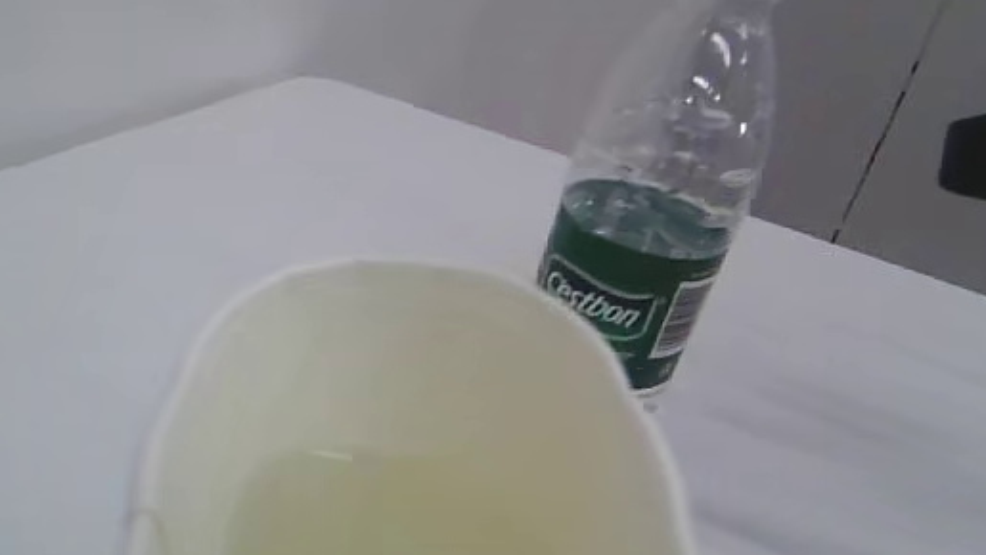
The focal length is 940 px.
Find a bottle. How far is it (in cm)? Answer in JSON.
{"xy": [671, 155], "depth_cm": 29.0}
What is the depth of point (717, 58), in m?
0.282
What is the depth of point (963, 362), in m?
0.474
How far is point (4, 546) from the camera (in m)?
0.249
